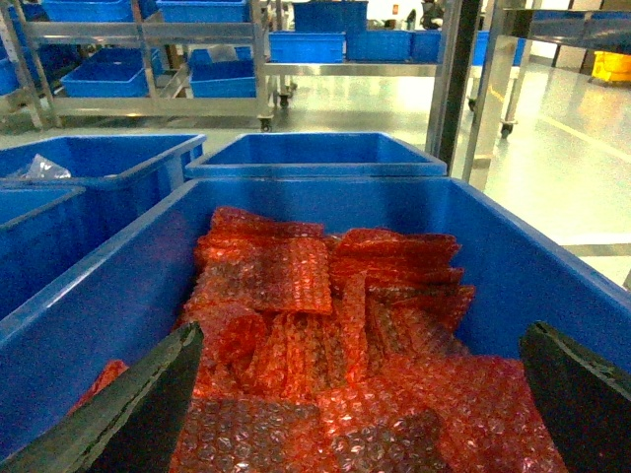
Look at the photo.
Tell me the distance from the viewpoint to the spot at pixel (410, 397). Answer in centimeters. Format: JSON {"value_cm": 25}
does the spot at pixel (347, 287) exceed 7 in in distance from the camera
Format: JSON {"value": true}
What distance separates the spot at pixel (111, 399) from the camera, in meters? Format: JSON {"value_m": 0.07}
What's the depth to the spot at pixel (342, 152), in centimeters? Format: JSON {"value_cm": 97}
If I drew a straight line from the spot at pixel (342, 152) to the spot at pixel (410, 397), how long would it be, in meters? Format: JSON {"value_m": 0.79}
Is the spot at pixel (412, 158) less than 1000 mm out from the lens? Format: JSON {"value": true}
